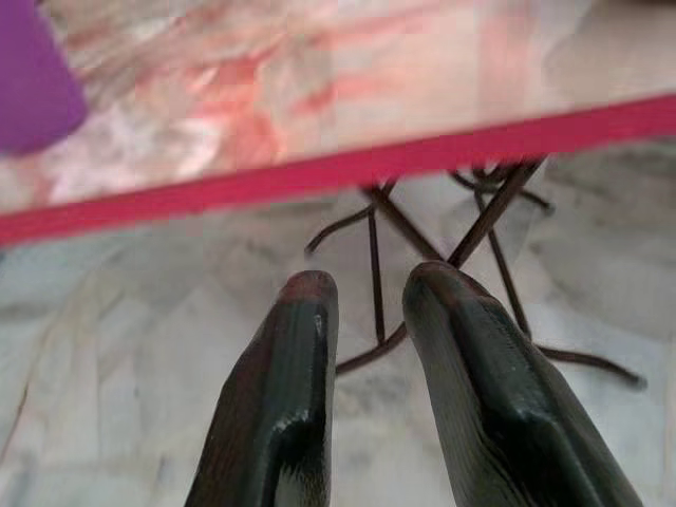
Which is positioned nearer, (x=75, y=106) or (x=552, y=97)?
(x=552, y=97)

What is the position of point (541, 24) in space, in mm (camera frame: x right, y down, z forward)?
(88, -102, 188)

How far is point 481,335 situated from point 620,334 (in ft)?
3.176

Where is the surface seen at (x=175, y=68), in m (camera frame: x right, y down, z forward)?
(-0.096, -0.108, 0.247)

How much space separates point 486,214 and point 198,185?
44.7 cm

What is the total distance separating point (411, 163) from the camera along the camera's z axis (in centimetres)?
16.0

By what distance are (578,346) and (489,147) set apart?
0.850m

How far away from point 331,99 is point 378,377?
0.796 m

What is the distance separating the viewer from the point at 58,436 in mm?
967

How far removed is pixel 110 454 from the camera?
908 millimetres

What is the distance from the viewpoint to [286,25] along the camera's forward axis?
0.254m

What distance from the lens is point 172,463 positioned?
867 millimetres

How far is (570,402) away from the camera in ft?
0.207

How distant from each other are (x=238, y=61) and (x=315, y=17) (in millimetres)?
58

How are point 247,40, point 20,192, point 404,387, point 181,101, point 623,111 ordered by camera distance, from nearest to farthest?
point 623,111 → point 20,192 → point 181,101 → point 247,40 → point 404,387

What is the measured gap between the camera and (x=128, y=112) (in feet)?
0.710

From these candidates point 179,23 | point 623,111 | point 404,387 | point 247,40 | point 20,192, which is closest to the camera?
point 623,111

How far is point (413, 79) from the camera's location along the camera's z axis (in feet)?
0.584

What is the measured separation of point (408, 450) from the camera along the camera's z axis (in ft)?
2.615

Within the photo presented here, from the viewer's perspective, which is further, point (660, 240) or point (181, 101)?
point (660, 240)

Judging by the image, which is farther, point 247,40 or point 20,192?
point 247,40

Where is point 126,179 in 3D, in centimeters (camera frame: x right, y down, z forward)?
(-8.7, -3.1, 17.2)

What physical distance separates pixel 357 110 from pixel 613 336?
901mm
